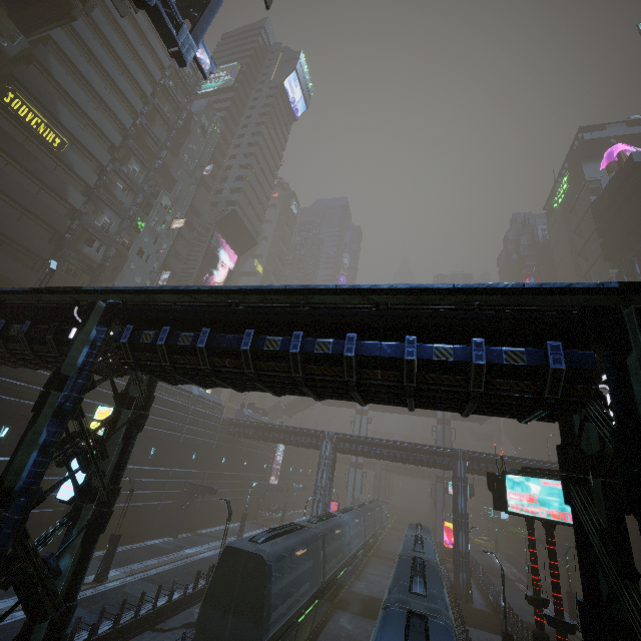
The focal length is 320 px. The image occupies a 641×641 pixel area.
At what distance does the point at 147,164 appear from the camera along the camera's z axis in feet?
132

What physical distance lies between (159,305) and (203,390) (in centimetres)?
3075

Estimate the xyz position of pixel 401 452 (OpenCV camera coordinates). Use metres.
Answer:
(8.36, 13.66, 33.25)

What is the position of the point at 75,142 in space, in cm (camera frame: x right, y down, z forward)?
(-2388, -1733, 3125)

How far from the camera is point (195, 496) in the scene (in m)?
32.0

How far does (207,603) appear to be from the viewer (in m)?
12.5

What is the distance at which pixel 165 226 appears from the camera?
45.7 meters

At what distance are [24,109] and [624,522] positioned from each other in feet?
141

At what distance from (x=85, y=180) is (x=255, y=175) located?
111 feet

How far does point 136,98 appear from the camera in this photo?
3722 cm

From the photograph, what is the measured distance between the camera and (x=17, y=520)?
25.5 feet

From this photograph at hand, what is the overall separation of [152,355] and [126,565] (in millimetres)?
22699

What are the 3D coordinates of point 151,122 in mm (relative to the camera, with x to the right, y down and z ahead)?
(-22609, -26500, 42938)

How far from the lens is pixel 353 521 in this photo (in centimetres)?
3088

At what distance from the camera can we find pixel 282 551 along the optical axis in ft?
60.3

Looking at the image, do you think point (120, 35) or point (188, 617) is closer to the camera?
point (188, 617)

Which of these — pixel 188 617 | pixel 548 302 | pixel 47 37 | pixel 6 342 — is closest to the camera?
pixel 548 302

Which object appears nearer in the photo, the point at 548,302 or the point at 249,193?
the point at 548,302

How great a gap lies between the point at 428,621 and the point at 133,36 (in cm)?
5502

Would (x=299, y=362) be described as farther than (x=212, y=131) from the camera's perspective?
No

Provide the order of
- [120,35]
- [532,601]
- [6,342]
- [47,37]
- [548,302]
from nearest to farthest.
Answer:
[548,302] < [6,342] < [532,601] < [47,37] < [120,35]

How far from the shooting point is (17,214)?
26969 mm

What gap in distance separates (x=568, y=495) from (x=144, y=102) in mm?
52637
